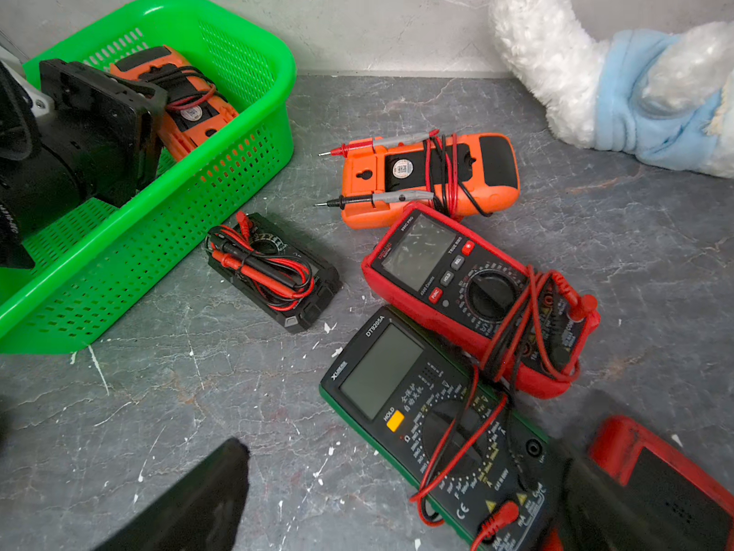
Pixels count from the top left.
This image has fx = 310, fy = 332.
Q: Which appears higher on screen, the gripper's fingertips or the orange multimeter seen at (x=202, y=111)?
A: the orange multimeter seen at (x=202, y=111)
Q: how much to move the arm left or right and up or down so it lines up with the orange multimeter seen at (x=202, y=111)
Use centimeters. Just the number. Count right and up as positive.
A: [-21.4, 8.7]
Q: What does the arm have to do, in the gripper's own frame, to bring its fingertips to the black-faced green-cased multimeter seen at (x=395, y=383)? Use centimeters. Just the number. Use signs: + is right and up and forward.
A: [-0.7, -8.1, 10.9]
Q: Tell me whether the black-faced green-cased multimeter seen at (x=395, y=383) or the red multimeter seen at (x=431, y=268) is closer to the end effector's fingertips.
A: black-faced green-cased multimeter
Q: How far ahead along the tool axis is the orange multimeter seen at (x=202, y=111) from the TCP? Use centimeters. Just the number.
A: 29.9
